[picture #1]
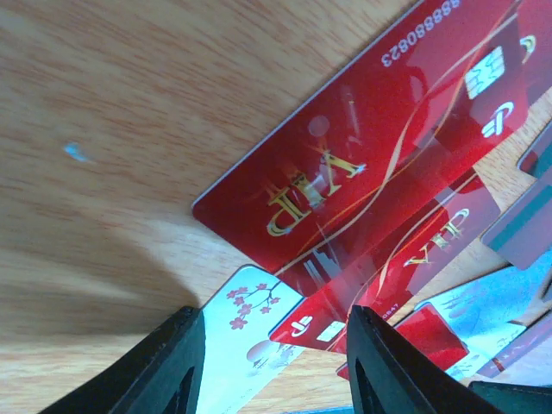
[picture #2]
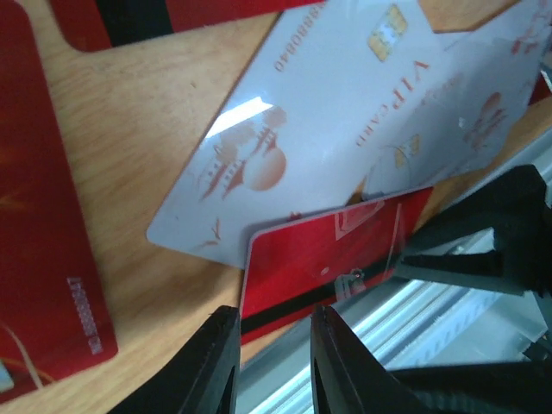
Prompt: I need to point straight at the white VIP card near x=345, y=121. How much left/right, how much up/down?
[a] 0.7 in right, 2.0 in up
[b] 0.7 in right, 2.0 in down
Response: [a] 0.7 in right, 2.0 in up

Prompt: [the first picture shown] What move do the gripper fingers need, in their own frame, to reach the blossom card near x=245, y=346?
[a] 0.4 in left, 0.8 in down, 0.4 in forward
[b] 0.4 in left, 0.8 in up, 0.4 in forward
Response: [a] 0.4 in left, 0.8 in down, 0.4 in forward

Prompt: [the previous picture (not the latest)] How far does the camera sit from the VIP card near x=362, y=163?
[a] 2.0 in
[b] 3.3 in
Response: [b] 3.3 in

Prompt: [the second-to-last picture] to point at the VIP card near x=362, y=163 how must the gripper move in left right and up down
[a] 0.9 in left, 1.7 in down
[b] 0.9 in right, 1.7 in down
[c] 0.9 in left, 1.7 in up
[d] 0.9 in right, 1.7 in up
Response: [d] 0.9 in right, 1.7 in up

